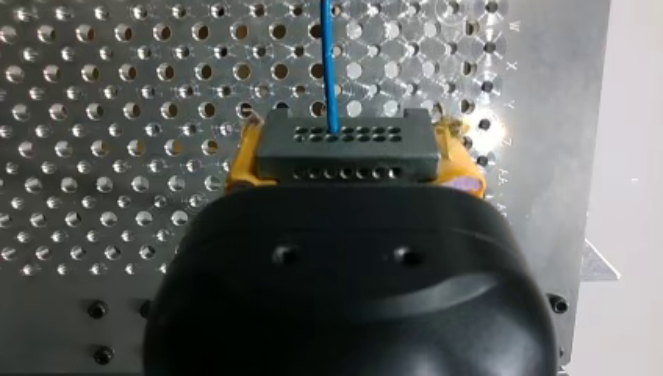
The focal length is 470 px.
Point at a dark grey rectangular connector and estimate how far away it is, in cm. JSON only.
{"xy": [383, 149], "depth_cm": 12.2}
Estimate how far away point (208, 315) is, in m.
0.073
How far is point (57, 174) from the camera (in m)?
0.261
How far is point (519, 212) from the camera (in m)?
0.269
